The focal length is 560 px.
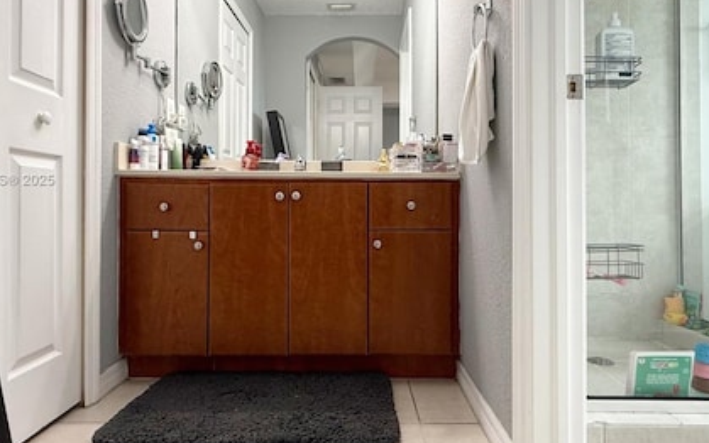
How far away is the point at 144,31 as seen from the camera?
86.7 inches

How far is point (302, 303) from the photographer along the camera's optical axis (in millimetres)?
2177

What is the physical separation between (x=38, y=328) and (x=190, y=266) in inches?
22.4

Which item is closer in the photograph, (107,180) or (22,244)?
(22,244)

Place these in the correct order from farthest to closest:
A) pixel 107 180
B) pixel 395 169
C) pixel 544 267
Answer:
pixel 395 169, pixel 107 180, pixel 544 267

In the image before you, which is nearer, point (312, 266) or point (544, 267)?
point (544, 267)

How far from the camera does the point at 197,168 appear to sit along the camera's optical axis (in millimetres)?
2547

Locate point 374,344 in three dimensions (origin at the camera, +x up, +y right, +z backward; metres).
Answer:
(-0.47, 0.08, -2.19)

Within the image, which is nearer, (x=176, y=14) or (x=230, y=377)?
(x=230, y=377)

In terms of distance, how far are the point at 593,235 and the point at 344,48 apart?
4.92 feet

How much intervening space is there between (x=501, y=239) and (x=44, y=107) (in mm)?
1407

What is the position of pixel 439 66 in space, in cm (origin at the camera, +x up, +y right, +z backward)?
(73, 40, -255)

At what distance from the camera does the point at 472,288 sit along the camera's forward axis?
1.92m

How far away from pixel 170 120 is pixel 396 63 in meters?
1.09

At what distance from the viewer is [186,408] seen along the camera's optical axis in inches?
73.0

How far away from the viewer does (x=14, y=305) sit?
1606 millimetres

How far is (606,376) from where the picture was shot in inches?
63.0

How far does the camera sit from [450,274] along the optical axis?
2166mm

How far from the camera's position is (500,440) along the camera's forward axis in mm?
1517

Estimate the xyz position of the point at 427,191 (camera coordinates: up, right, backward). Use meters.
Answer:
(0.12, 0.29, -2.17)

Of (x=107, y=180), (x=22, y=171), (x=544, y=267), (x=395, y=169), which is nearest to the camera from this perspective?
(x=544, y=267)

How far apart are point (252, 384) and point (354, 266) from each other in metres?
0.56

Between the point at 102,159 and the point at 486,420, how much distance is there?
1540mm
